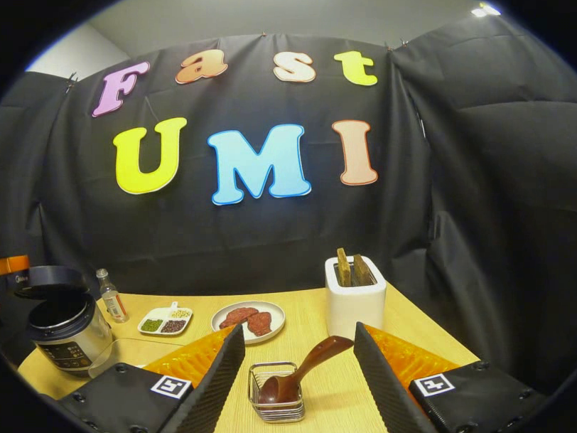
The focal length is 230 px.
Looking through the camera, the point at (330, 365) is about 36.0 centimeters away.
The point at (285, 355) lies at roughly 41.3 centimeters from the camera.
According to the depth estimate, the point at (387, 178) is 88.6 centimeters from the camera.
